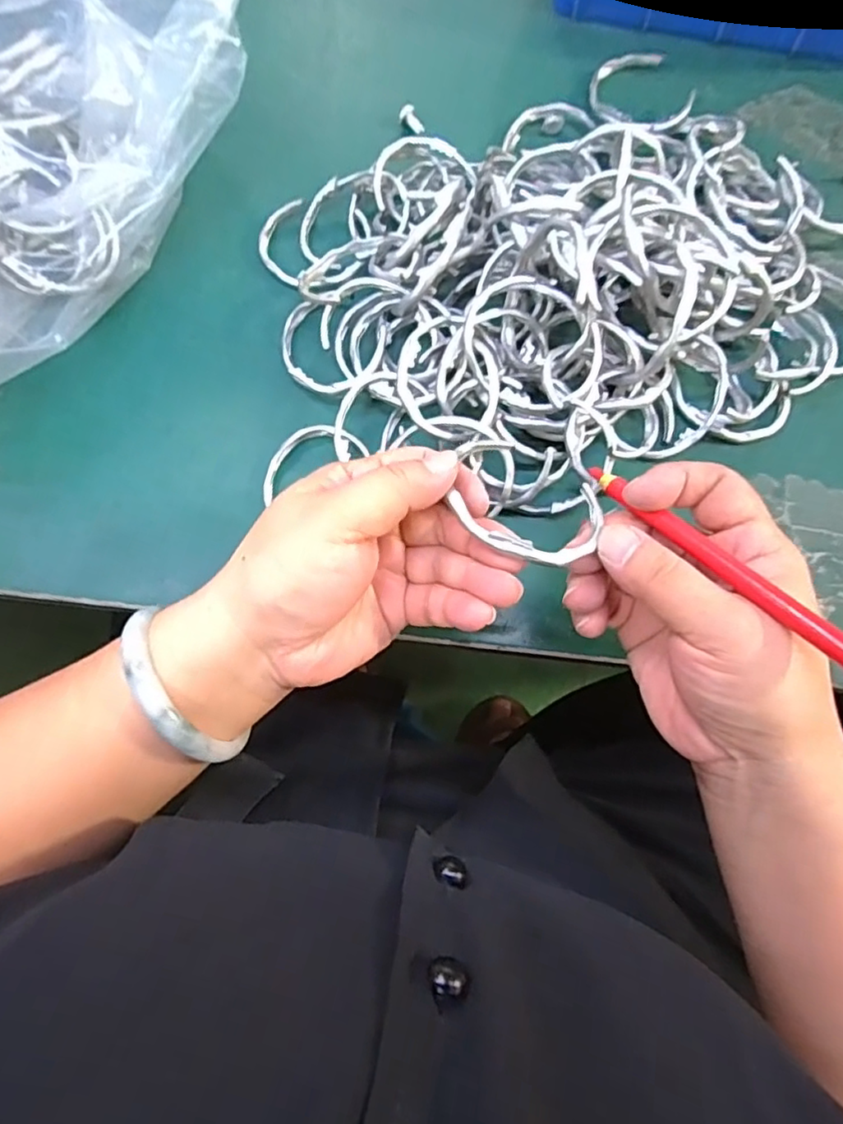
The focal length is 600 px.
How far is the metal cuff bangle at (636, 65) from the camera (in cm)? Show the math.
Opposite edges: (587, 103), (694, 93)
Real size ~ 6.6 cm
Size in pixels = sqrt((694 - 587)**2 + (103 - 93)**2) = 107 px
Depth = focal length * real size / size in pixels = 600 * 6.6 / 107 = 37.0 cm
